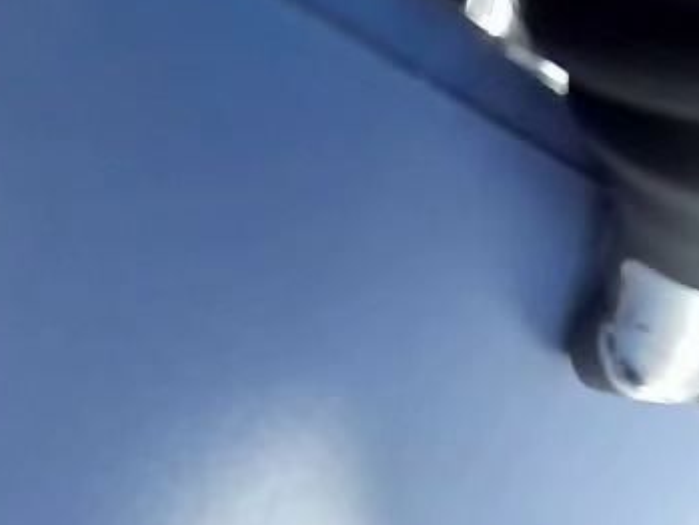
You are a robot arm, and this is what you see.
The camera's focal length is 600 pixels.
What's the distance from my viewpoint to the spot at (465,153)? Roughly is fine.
approximately 6 centimeters
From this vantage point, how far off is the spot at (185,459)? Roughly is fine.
approximately 6 centimeters
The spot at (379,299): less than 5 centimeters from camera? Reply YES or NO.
NO
